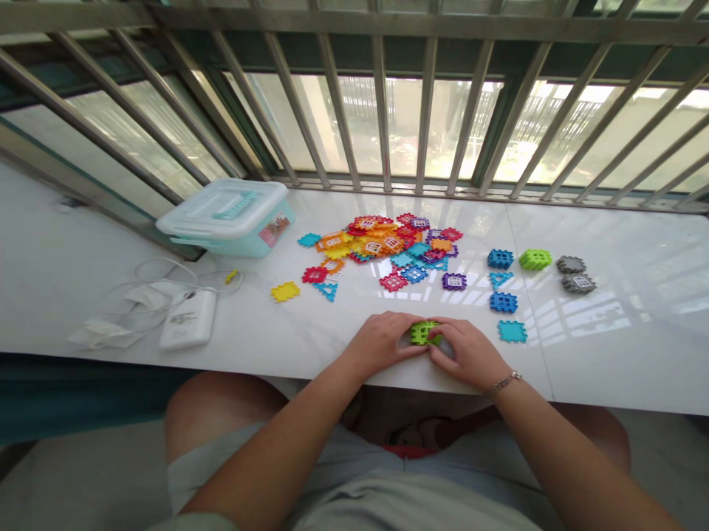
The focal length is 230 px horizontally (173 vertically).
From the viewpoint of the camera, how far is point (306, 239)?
0.638m

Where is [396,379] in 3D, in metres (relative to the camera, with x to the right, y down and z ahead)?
(0.070, 0.253, 0.374)

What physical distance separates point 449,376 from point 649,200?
896 millimetres

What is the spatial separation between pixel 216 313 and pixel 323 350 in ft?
0.820

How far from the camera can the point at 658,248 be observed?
569 mm

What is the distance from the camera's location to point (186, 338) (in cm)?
48.6

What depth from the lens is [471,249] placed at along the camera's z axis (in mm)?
992

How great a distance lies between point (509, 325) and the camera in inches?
15.20

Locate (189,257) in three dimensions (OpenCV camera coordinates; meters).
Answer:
(-0.380, -0.023, 0.659)

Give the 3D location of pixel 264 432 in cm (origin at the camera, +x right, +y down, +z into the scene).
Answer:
(-10.9, 28.0, 31.7)

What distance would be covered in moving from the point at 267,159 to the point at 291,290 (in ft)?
2.012

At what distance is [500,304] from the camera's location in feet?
1.343

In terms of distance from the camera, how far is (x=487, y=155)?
1.892ft

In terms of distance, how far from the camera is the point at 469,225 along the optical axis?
2.883 ft

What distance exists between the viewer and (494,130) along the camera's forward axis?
1.709 ft

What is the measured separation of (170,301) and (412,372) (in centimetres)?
50.4
